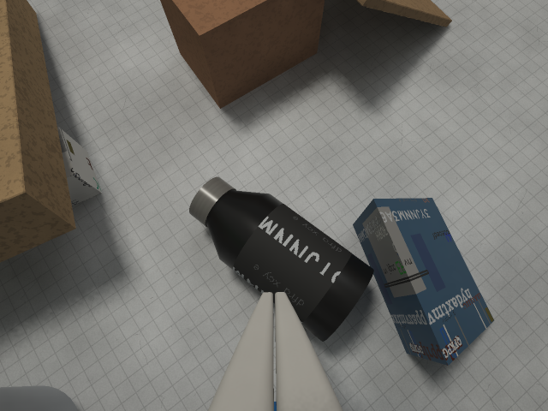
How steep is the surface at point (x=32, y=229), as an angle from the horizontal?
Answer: around 77 degrees
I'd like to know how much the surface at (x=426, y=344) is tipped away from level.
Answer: around 90 degrees
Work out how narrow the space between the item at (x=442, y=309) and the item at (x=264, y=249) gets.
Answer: around 0.007m
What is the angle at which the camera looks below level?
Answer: around 72 degrees
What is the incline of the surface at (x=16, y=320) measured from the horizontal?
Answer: around 0 degrees
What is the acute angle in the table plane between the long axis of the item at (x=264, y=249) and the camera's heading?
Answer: around 50 degrees
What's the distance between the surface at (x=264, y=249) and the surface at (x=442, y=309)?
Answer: around 0.099m
